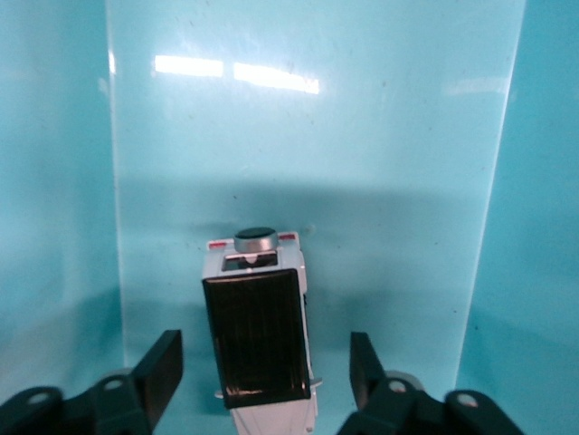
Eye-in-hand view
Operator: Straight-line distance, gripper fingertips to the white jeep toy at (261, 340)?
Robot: 0.006 metres
